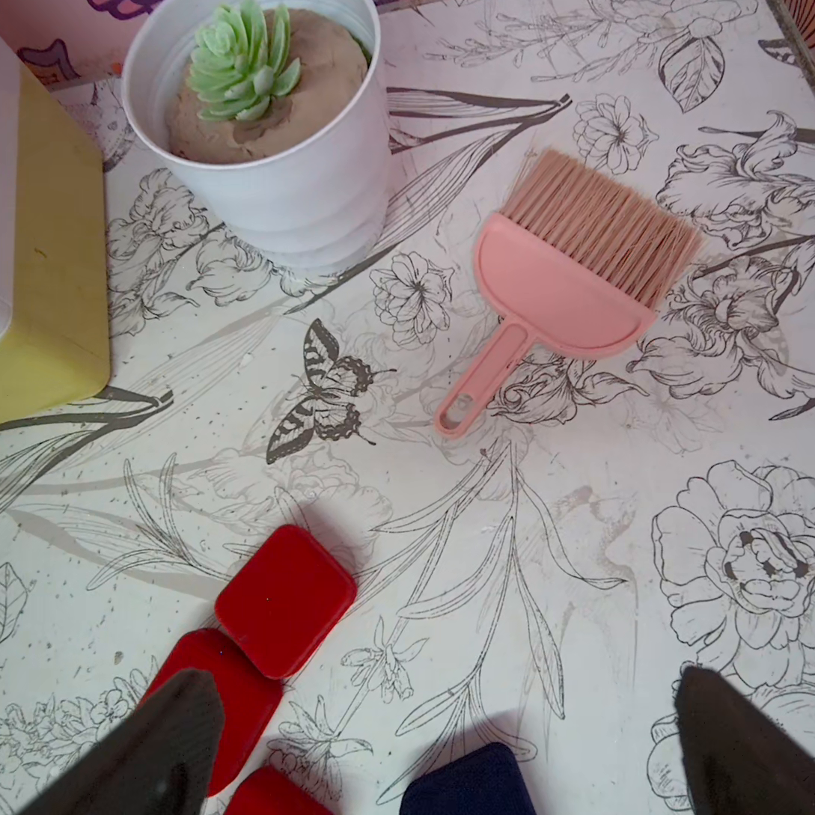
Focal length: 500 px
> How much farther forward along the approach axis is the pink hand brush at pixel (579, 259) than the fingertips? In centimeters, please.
About 26.4 cm along the axis.
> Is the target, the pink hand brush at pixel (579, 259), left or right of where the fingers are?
My answer: right.
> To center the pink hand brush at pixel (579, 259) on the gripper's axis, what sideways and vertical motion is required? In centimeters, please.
The gripper should go 8.2 cm to the right and 2.8 cm up.
